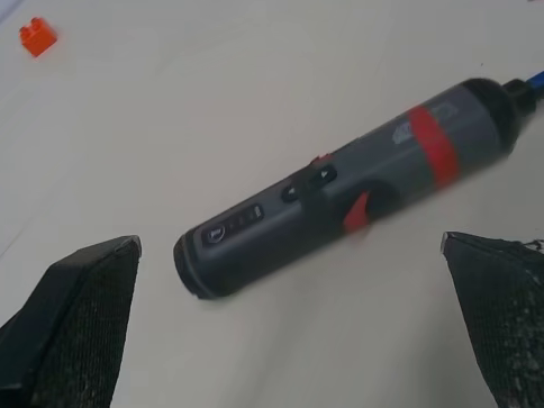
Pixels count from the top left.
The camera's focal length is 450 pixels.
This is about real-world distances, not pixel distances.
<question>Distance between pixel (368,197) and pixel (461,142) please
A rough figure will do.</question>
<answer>4 centimeters</answer>
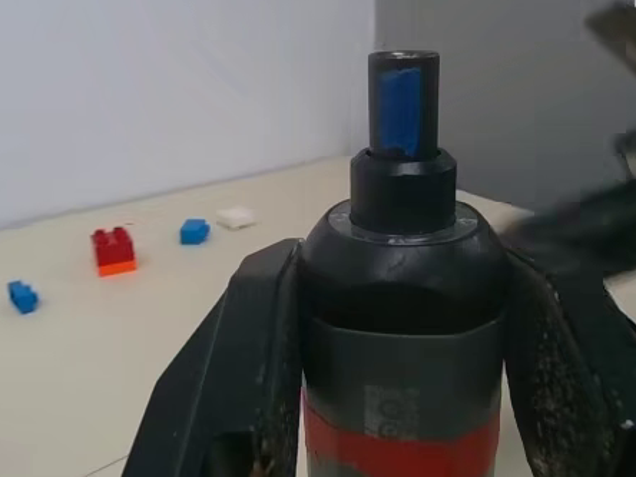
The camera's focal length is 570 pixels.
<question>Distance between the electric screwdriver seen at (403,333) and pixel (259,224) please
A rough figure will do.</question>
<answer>54 centimeters</answer>
